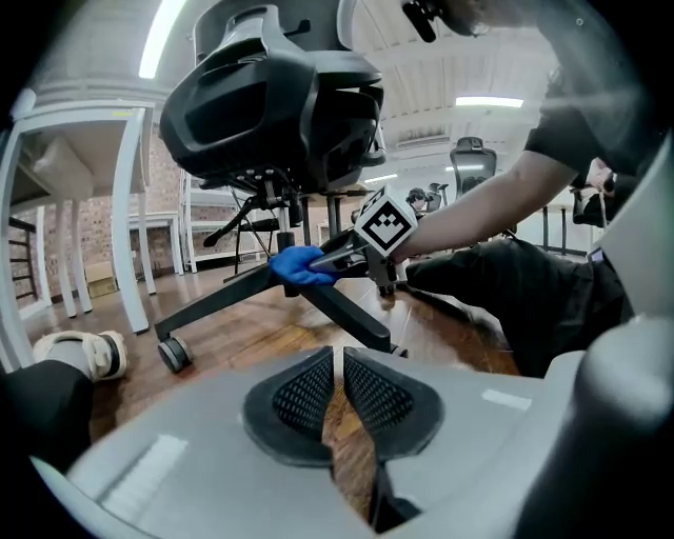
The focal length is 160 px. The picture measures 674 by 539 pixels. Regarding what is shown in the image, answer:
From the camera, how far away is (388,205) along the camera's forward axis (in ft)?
0.624

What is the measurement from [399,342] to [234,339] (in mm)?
372

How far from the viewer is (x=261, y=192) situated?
32.4 centimetres

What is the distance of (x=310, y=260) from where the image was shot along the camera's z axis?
0.950 ft

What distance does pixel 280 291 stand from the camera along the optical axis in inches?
27.62

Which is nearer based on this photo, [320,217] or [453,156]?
[453,156]

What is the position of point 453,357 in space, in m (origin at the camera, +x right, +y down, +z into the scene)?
(0.208, 0.157, 0.224)

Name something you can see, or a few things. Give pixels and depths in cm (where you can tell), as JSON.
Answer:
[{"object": "chair leg", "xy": [221, 297], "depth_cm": 28.6}, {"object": "caster", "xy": [174, 354]}]

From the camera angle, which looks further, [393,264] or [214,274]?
[214,274]

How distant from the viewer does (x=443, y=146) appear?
123.48 inches

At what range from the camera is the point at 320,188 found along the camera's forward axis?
48.4 centimetres

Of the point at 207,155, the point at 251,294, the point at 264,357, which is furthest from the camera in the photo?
the point at 251,294

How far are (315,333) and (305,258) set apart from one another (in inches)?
7.12

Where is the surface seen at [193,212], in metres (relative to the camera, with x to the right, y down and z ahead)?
(-2.207, -0.882, 1.875)

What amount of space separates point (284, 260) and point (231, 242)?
9.208 ft

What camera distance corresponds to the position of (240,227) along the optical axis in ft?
3.554

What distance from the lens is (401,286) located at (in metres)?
0.646

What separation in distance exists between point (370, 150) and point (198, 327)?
2.281 ft
